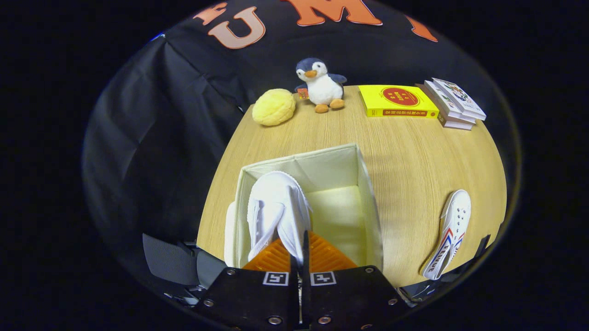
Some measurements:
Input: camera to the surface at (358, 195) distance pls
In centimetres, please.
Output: 28.7 centimetres.
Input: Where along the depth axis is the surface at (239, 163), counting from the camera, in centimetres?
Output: 50.4 centimetres.
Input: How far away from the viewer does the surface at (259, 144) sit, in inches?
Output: 20.0 inches.
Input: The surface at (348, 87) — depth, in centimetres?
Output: 52.1 centimetres.
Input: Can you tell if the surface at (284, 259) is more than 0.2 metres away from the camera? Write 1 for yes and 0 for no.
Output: 0
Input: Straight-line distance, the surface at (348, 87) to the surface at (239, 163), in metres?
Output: 0.562 metres.
